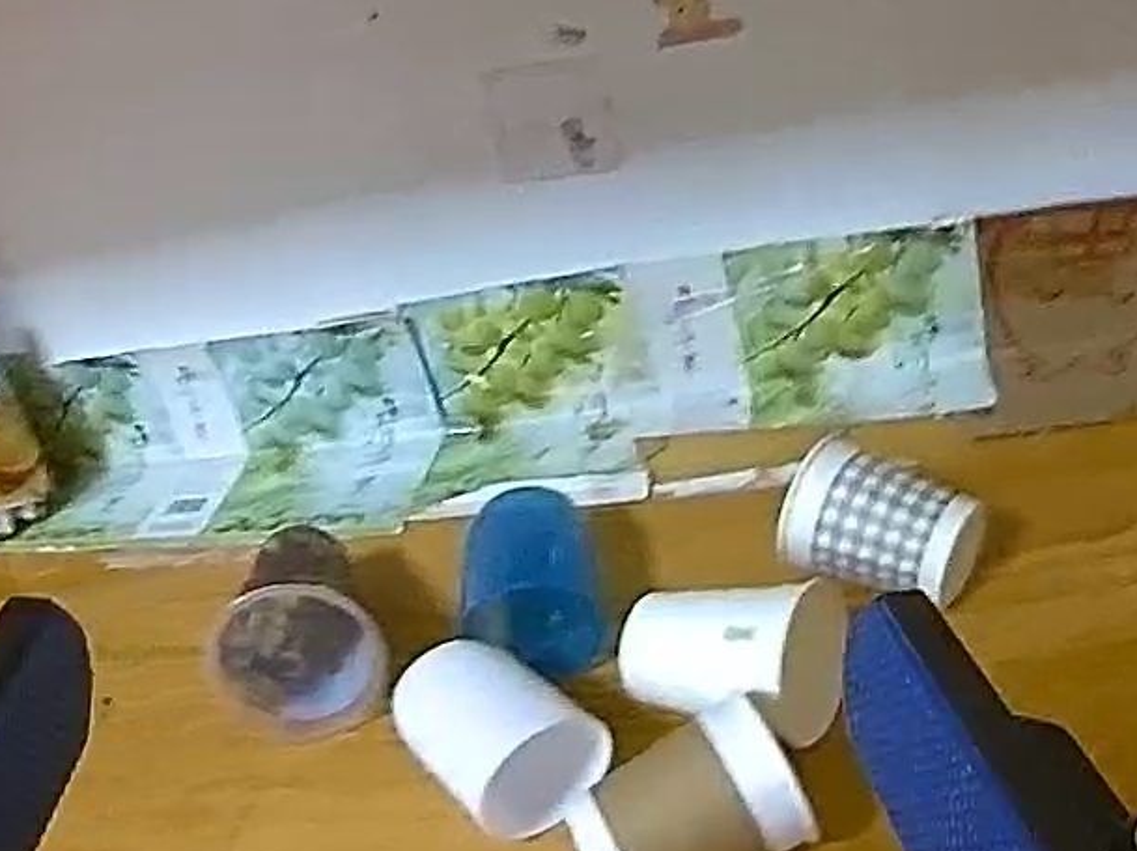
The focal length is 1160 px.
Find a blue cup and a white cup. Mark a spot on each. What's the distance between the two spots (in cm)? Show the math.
Blue cup: at (531, 577), depth ≈ 55.1 cm
White cup: at (490, 728), depth ≈ 47.0 cm
Offset across the image ≈ 5.3 cm
Depth offset = 55.1 - 47.0 = 8.1 cm
Total distance = √(offset across the image² + depth offset²) = √(5.3² + 8.1²) = 9.7 cm
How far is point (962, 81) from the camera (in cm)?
61.8
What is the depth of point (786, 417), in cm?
71.4
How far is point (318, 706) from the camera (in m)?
0.577
